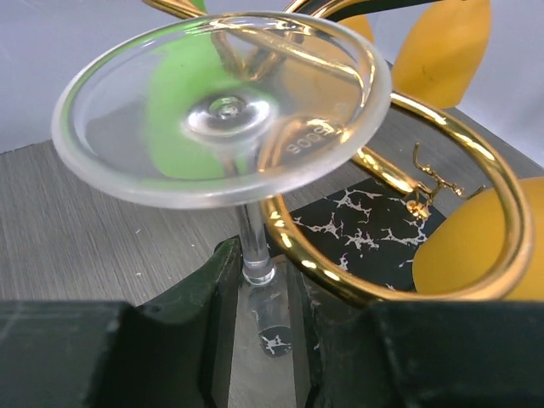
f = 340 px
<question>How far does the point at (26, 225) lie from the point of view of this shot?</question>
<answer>394 mm.</answer>
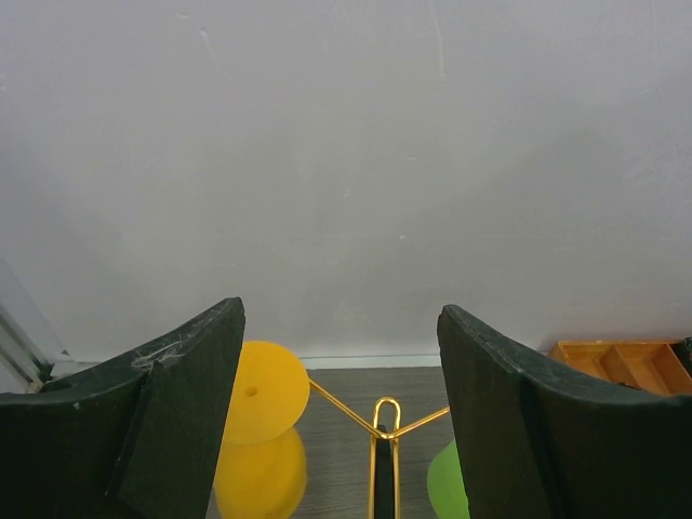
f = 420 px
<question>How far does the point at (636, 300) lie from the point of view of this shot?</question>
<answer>592 mm.</answer>
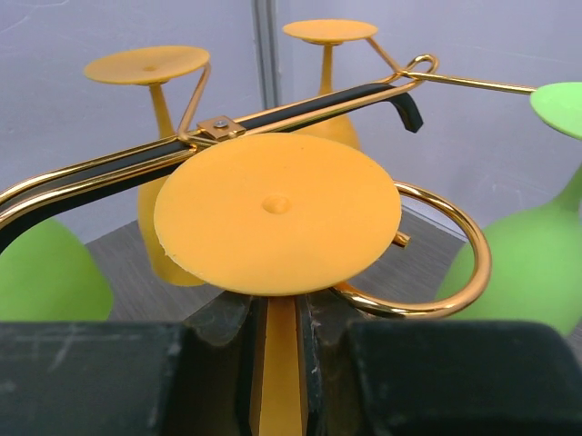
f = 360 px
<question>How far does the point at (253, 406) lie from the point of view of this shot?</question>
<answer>86 mm.</answer>
